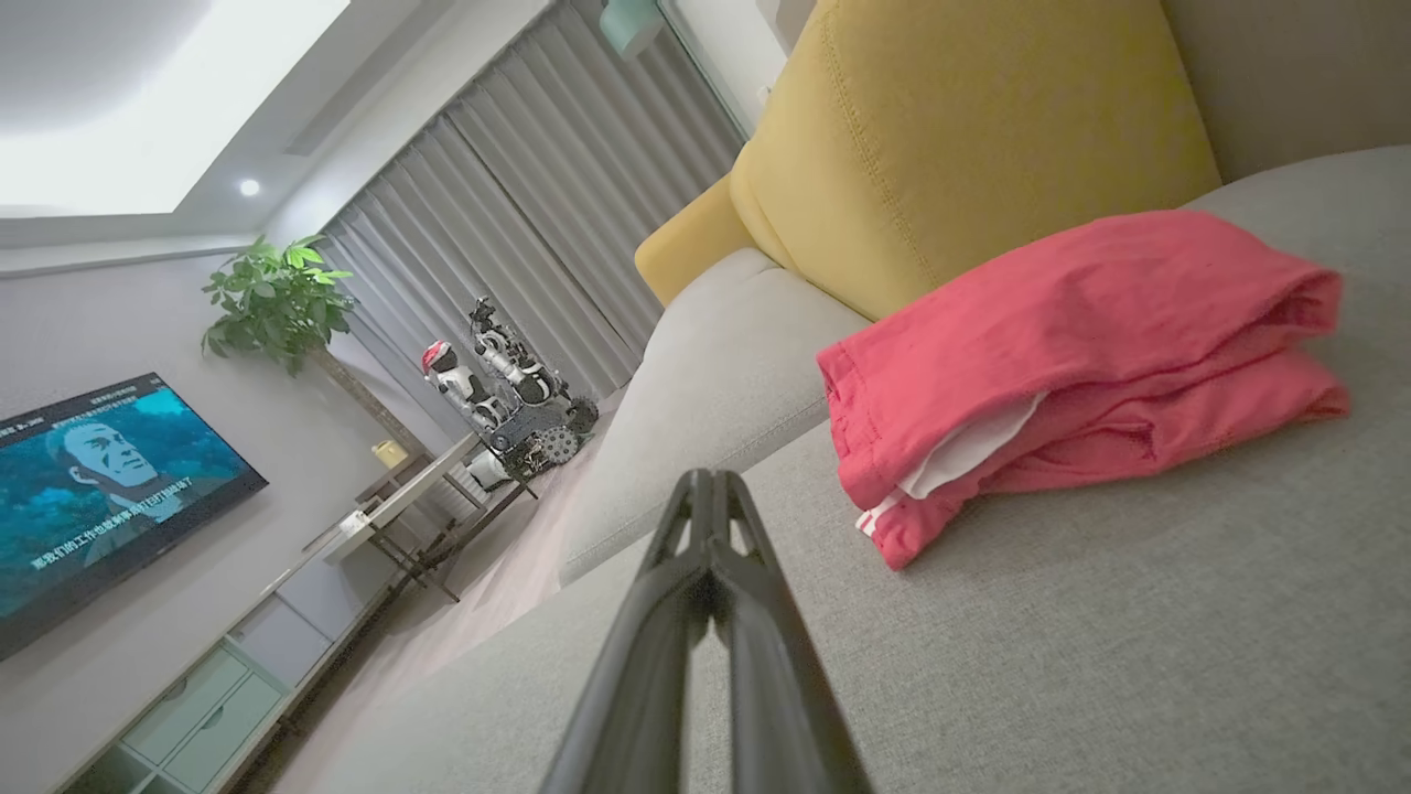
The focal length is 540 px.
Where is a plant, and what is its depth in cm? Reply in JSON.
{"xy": [281, 303], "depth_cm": 290.2}
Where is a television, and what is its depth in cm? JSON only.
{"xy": [98, 484], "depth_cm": 197.3}
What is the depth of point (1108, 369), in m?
0.21
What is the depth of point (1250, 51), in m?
0.42
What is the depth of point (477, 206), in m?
3.52
